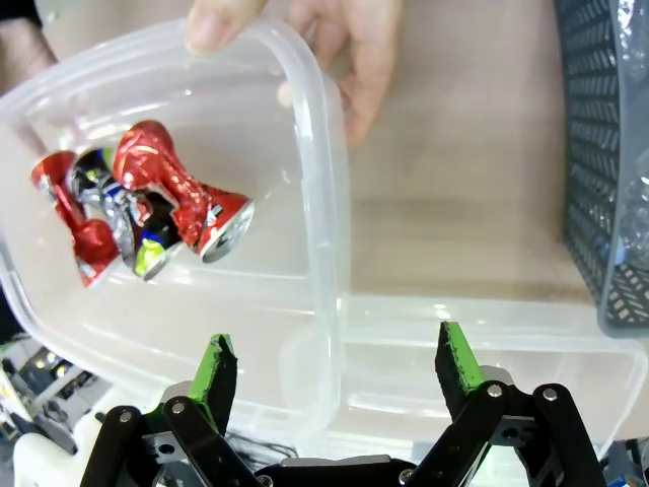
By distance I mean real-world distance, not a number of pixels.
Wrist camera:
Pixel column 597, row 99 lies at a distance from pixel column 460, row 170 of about 13.4 centimetres.
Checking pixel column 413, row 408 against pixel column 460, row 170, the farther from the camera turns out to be pixel column 413, row 408.
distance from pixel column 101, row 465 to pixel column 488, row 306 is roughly 33.7 centimetres
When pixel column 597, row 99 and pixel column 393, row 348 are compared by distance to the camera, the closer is pixel column 597, row 99.
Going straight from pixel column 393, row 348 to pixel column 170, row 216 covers 26.0 centimetres.
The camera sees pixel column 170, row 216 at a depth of 23.5 centimetres.
